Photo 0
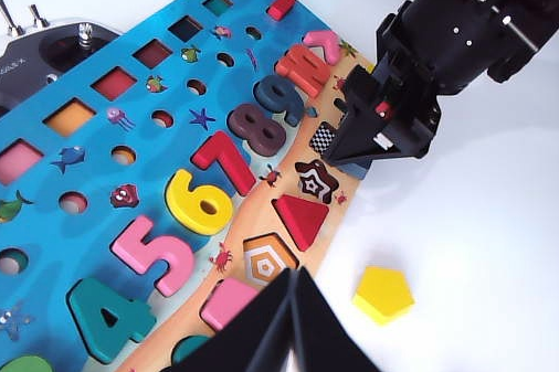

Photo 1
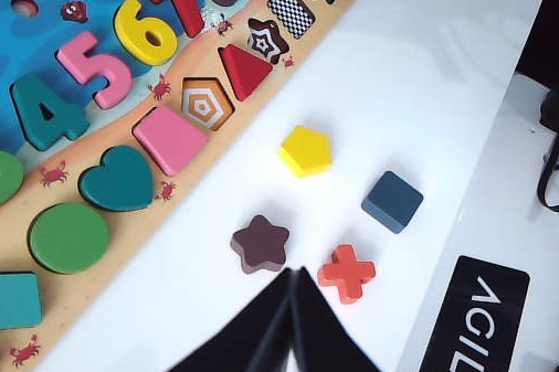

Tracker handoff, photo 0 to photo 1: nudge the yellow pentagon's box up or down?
Up.

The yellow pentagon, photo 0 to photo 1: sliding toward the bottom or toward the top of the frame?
Toward the top.

